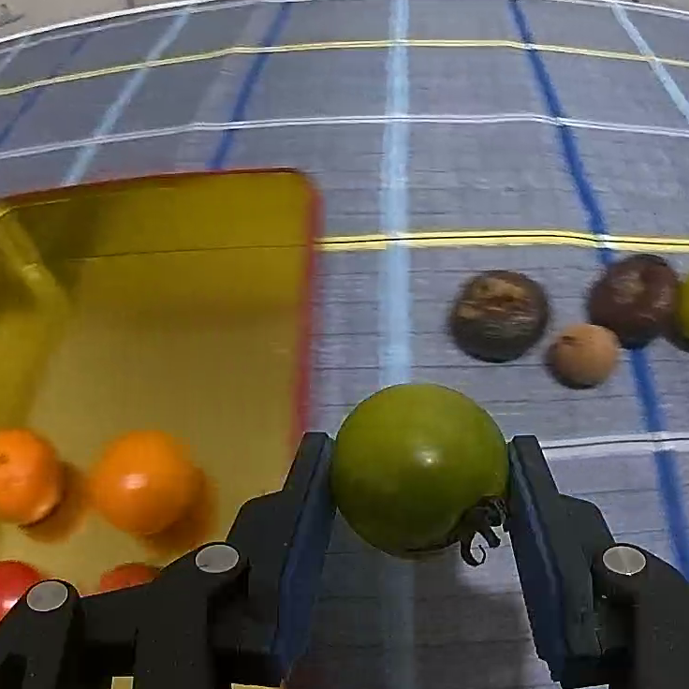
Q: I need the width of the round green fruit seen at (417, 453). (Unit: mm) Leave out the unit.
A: 34
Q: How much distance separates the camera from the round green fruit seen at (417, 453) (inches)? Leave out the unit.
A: 4
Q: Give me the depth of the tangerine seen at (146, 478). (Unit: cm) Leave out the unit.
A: 17
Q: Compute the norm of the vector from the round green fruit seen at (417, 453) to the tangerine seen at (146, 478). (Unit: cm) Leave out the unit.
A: 11
